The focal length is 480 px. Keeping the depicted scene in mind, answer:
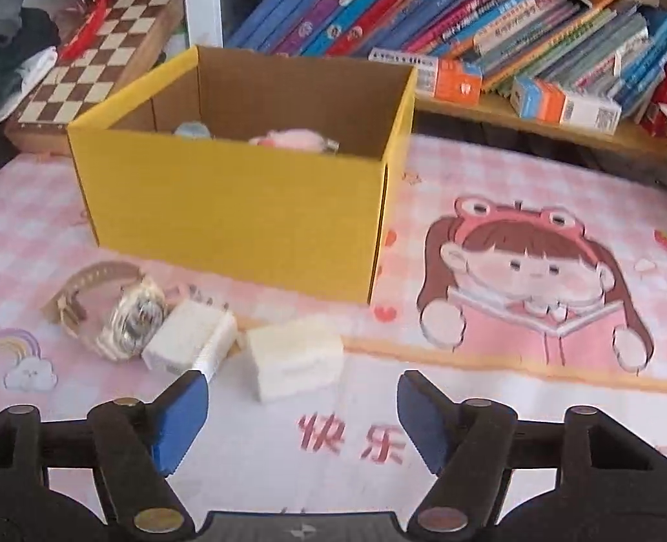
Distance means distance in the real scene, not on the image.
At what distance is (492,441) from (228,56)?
0.479m

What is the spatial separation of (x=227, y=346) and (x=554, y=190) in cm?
40.0

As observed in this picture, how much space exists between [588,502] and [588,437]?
2.5 centimetres

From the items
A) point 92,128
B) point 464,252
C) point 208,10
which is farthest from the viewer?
point 208,10

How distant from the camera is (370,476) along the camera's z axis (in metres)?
0.253

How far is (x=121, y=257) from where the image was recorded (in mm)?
378

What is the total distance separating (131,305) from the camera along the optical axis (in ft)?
0.921

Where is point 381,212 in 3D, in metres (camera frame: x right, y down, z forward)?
(0.030, -0.036, 0.296)

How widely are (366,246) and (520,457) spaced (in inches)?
9.42

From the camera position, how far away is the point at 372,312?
1.140 ft

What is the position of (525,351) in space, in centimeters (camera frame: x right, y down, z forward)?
(13.9, 5.8, 32.6)

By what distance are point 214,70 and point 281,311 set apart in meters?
0.290

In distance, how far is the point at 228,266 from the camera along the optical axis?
358mm

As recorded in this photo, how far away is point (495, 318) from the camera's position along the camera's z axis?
1.144ft

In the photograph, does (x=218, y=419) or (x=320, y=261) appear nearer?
(x=218, y=419)

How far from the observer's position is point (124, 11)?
21.74 inches

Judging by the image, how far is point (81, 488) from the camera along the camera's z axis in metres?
0.225

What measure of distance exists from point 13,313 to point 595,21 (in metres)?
0.722

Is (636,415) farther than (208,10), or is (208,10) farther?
(208,10)

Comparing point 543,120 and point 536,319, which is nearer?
point 536,319

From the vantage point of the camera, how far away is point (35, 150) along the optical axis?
1.649 ft

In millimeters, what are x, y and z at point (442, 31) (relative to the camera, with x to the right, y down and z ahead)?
(146, -310, 562)

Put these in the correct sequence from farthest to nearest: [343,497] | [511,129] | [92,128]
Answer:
1. [511,129]
2. [92,128]
3. [343,497]
